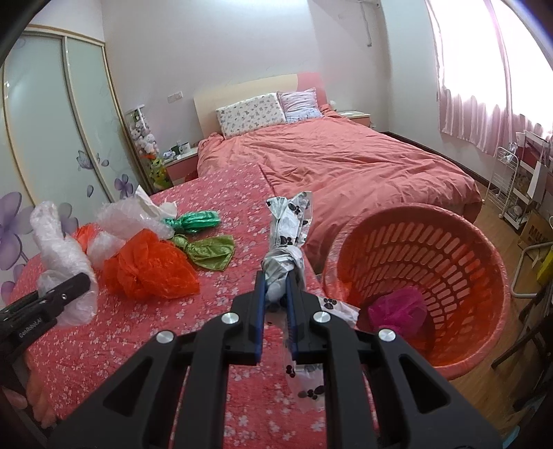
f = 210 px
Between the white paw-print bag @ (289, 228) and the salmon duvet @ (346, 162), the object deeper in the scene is the salmon duvet.
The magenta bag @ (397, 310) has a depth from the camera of 14.3 inches.
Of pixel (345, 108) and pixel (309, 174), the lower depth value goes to pixel (309, 174).
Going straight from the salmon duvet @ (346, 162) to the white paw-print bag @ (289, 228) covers 42.5 inches.
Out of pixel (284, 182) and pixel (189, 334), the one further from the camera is pixel (284, 182).
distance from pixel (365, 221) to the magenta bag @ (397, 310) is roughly 8.9 inches
